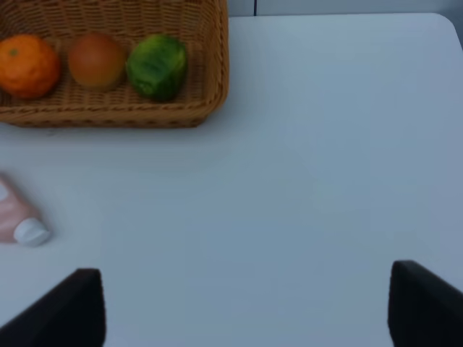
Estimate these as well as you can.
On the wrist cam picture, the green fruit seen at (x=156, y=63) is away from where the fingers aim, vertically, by 0.7 cm up.
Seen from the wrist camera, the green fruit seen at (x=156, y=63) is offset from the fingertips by 8.2 cm to the left.
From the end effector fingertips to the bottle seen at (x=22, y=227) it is 37.0 cm.
